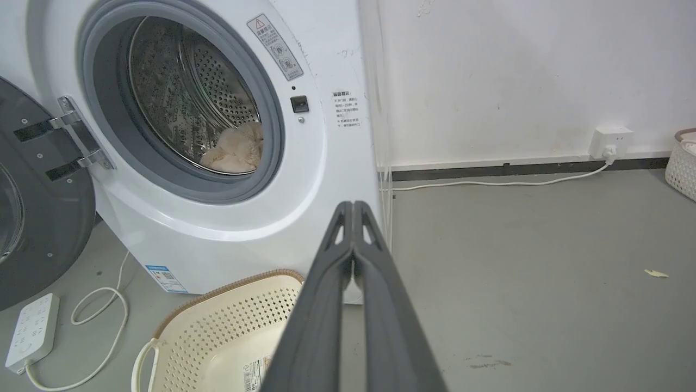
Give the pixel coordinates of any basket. (217, 338)
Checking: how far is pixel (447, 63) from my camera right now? About 0.765m from the camera.
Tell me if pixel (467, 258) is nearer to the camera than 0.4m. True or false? False.
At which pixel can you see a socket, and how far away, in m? (609, 141), 0.785m
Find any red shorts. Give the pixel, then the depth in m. No red shorts in view, so I can't say.
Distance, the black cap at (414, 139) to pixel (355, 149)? I don't see a black cap.
